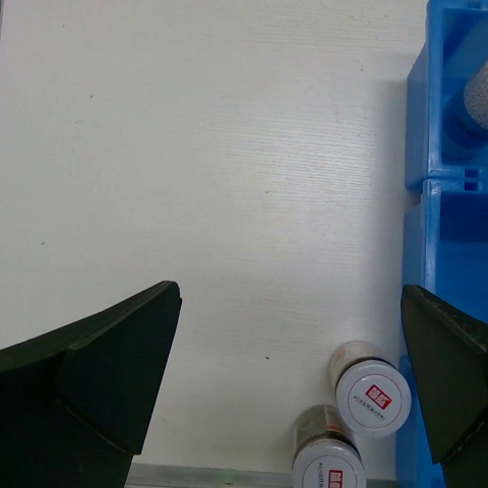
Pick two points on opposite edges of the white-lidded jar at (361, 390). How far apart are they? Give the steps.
Physical size ≈ 5.8 cm
Endpoints: (336, 397), (405, 379)
Apparent size = √((405 - 336)² + (397 - 379)²) = 71 px
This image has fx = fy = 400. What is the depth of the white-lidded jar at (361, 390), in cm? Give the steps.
Depth = focal length · physical size / apparent size = 400 · 5.8 / 71 = 32.7 cm
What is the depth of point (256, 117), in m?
0.431
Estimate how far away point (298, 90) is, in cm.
43.3
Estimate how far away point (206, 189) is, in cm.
42.6
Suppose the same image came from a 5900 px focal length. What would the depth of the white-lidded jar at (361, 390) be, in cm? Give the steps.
Depth = focal length · physical size / apparent size = 5900 · 5.8 / 71 = 482.0 cm
